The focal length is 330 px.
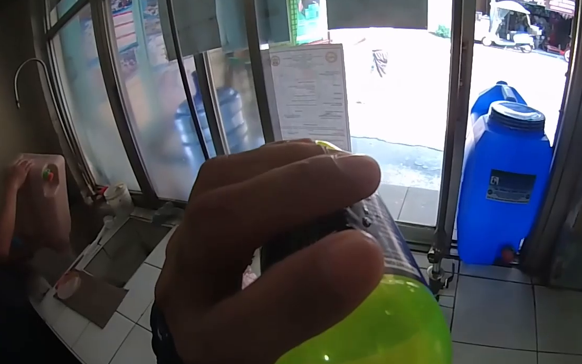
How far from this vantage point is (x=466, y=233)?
27.36 inches

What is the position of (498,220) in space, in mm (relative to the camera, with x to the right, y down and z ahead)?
(460, 78, 615)

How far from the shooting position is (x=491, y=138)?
0.543m

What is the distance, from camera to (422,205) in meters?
0.988

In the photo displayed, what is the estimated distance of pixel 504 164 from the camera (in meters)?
0.533

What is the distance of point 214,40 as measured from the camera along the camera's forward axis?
760 millimetres

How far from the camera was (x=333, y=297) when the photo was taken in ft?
0.207

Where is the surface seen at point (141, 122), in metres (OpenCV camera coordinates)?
(-0.949, -0.389, 1.855)

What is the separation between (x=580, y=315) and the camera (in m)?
0.481

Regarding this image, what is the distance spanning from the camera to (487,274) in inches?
27.43

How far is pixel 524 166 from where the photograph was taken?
0.519 meters
